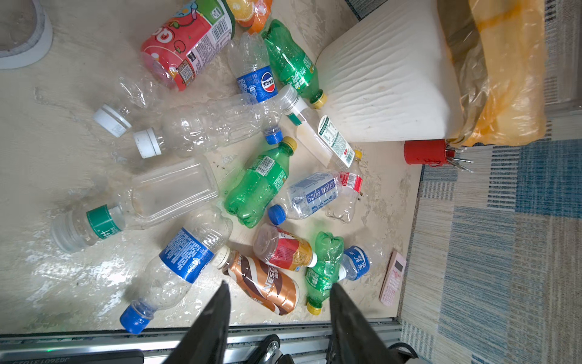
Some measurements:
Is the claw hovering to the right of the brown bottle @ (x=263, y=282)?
Yep.
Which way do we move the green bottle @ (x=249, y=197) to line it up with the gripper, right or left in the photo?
Right.
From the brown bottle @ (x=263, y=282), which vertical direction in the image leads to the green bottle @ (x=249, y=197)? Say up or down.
Up.
